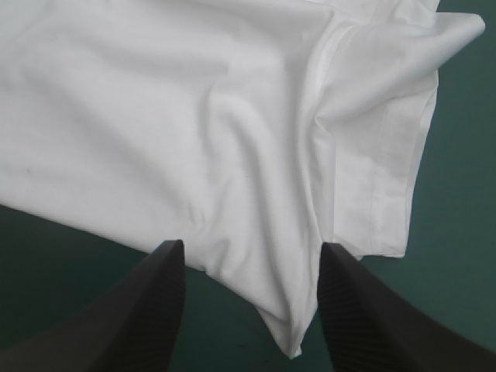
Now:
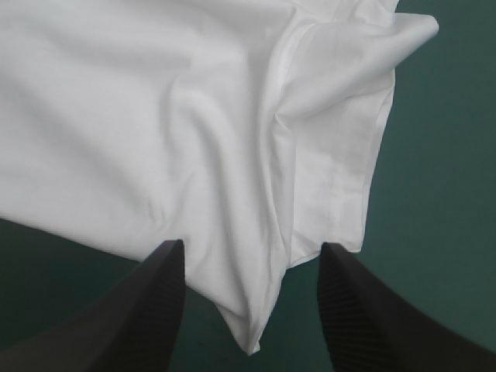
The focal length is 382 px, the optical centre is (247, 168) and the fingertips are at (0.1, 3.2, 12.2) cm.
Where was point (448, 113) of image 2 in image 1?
out of view
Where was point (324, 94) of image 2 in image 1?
[364, 97]
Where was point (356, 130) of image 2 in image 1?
[398, 132]
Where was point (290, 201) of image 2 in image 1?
[330, 204]
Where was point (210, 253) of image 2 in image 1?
[249, 255]
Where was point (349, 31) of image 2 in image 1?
[389, 32]
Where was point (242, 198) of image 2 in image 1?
[281, 201]
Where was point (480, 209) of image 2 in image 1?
out of view
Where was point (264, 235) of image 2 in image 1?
[304, 239]
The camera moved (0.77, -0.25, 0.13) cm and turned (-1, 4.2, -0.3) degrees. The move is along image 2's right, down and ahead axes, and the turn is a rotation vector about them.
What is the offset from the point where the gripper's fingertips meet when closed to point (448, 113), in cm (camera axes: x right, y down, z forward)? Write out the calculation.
In image 1: out of view, so can't triangulate
Estimated depth: about 28.3 cm
Right of the camera: about 14.7 cm
Down from the camera: about -4.0 cm
Offset = (right, down, depth) - fingertips = (14.7, -4.0, 28.3) - (0.1, 3.2, 12.2) = (14.6, -7.2, 16.1) cm
Between the fingers? no
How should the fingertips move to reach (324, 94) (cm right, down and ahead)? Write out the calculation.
In image 1: (364, 97)
Lens distortion: small, but the parallax is too slight for a reliable depth
Estimated depth: about 28.2 cm
Right of the camera = (x - centre x) * depth / focal length = (324 - 247) * 28.2 / 382 = 5.7 cm
Down from the camera = (y - centre y) * depth / focal length = (94 - 168) * 28.2 / 382 = -5.5 cm
Offset = (right, down, depth) - fingertips = (5.7, -5.5, 28.2) - (0.1, 3.2, 12.2) = (5.6, -8.7, 16.0) cm
Between the fingers? no
